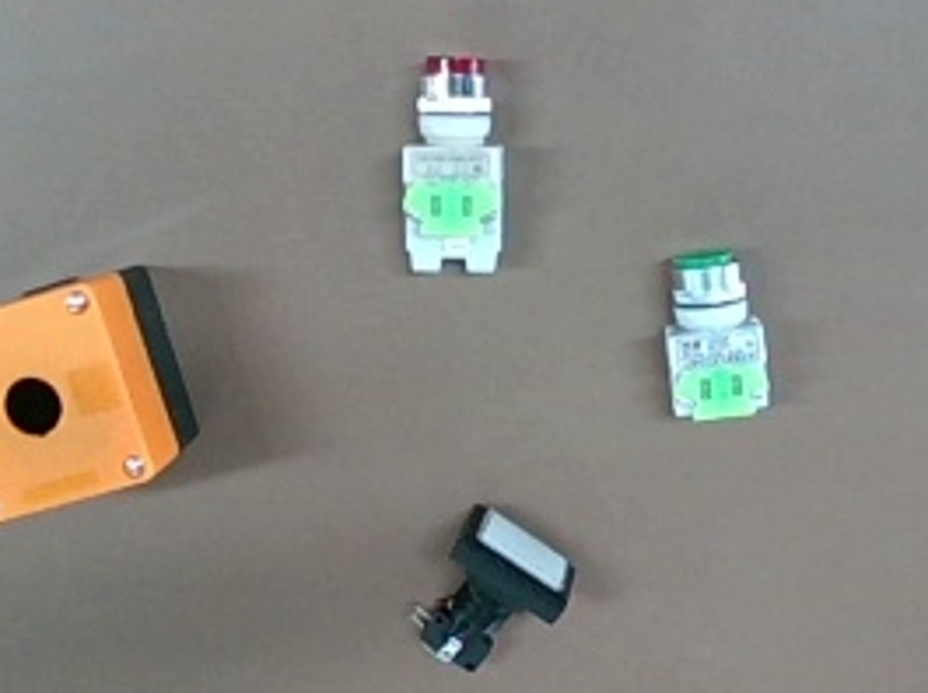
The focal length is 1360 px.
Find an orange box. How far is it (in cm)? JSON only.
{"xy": [61, 393], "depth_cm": 49.2}
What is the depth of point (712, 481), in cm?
55.8
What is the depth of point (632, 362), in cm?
55.1
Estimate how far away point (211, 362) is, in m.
0.555
